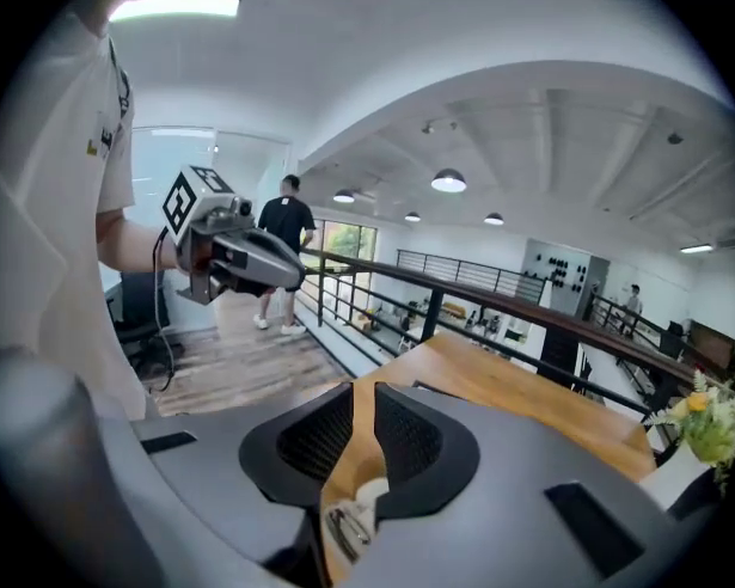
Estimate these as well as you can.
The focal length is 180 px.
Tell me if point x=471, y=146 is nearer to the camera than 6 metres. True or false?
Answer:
true
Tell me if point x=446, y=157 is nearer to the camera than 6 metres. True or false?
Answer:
true
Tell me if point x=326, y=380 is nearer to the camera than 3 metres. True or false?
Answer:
true
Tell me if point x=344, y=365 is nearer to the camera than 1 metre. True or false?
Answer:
false
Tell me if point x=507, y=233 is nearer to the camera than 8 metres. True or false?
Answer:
true
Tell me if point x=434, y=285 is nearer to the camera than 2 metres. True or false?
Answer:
true
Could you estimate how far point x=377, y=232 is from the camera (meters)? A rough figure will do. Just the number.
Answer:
7.4
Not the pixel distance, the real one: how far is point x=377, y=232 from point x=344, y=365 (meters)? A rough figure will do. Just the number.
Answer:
6.7
